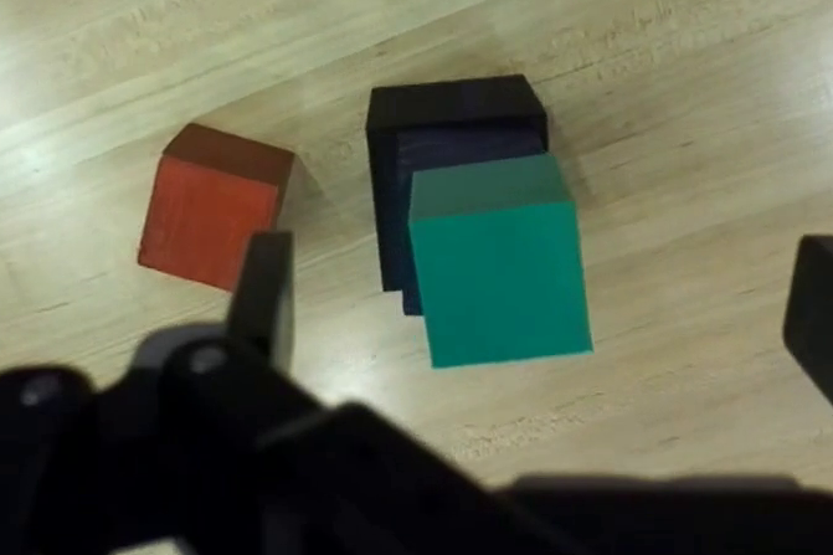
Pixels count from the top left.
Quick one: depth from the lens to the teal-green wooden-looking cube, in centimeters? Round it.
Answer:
24 cm
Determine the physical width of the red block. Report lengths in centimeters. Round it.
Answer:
5 cm
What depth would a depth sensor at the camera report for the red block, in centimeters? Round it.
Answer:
36 cm
